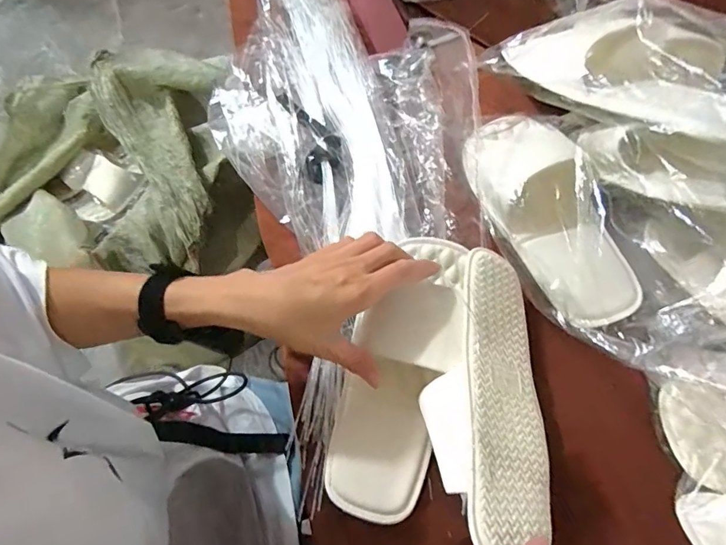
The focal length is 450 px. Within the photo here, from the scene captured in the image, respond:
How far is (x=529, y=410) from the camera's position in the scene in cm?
36.5

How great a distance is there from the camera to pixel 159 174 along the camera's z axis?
80.4cm

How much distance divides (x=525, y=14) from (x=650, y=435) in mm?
520

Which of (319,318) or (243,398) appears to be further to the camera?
(243,398)

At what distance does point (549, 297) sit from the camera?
0.402 m

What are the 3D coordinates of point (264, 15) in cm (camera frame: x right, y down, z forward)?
(-11.7, -30.1, 52.7)

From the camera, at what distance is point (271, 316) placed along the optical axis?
31.1cm

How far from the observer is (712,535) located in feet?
1.050

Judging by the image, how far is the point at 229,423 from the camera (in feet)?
1.852

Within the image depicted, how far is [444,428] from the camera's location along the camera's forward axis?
1.088ft

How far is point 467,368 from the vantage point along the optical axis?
338mm

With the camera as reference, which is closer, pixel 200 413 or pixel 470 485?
pixel 470 485

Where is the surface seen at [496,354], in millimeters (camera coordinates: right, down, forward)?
(106, 66, 364)

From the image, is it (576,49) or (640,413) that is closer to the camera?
(640,413)

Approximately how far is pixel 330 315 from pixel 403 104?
0.984 feet

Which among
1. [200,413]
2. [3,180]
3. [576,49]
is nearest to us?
[576,49]

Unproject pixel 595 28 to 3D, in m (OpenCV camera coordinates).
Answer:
(0.216, -0.227, 0.434)

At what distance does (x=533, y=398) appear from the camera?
0.378 metres

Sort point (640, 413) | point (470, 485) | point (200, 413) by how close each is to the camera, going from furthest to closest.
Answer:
point (200, 413) > point (640, 413) > point (470, 485)

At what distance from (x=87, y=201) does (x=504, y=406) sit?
921 mm

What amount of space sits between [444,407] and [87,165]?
0.892 meters

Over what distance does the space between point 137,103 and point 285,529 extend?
0.786m

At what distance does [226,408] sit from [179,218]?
39.0cm
